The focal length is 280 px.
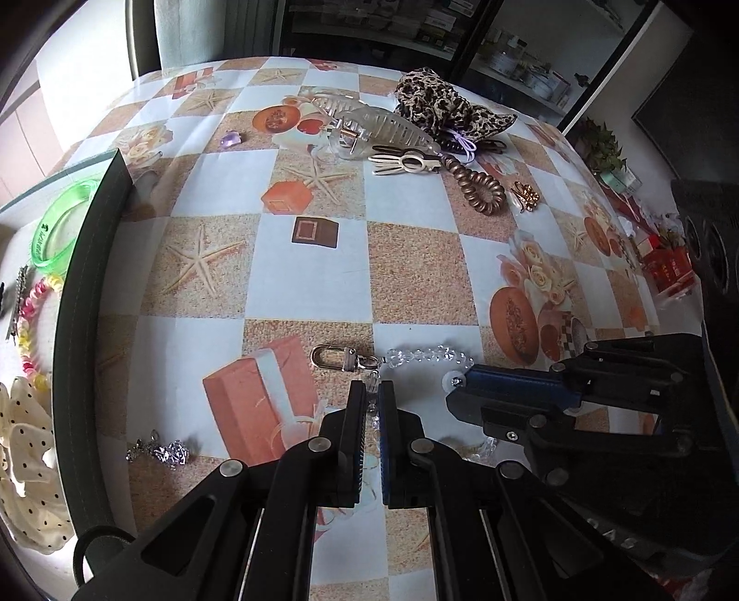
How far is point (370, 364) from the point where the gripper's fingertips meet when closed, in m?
0.012

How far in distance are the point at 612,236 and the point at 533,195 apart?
14.4cm

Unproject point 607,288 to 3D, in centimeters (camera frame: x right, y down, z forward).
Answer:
(23.1, -2.7, 20.9)

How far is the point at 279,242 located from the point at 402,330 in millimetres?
80

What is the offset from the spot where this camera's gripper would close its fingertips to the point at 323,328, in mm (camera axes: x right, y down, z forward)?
(-23, -29, 3)

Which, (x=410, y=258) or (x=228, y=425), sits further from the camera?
(x=410, y=258)

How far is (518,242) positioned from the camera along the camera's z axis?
0.633 ft

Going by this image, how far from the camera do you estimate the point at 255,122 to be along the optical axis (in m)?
0.181

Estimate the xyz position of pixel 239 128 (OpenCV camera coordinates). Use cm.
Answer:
(-10.8, -15.1, 17.5)

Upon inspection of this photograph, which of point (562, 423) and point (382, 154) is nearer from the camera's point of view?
point (562, 423)

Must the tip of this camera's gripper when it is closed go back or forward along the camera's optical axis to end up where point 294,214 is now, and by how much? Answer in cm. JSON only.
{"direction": "forward", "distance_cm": 2.3}

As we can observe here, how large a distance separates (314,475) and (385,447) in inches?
0.89

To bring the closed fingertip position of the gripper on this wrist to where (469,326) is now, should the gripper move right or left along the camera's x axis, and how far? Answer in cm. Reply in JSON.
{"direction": "right", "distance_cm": 5.4}

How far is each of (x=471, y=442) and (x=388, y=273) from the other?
3.94 inches

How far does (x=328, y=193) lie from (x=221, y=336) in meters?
0.107

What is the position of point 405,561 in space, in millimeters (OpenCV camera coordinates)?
(16, 118, 99)

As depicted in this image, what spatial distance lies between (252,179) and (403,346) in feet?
0.459

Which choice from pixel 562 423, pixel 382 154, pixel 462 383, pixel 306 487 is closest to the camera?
pixel 306 487

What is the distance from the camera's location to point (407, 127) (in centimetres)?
18.4

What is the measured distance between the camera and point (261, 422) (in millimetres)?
111

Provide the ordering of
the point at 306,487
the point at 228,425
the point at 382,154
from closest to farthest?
the point at 306,487, the point at 228,425, the point at 382,154

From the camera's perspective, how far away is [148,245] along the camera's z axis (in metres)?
0.124

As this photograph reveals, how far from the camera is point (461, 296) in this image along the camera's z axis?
0.160 m

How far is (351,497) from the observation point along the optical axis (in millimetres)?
66

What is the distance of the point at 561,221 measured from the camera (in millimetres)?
226

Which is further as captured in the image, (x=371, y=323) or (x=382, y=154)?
(x=382, y=154)

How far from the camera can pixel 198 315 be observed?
12.0cm
